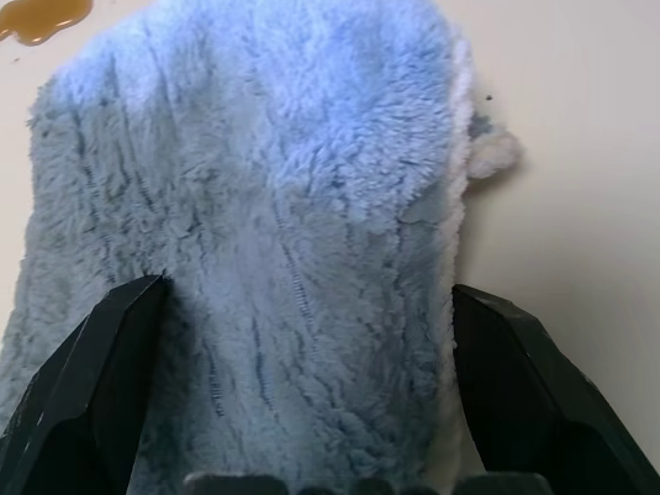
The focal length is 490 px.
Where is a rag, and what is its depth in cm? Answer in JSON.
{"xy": [251, 214], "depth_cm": 12.0}
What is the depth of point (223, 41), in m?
0.126
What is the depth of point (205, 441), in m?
0.113
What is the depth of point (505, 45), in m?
0.154
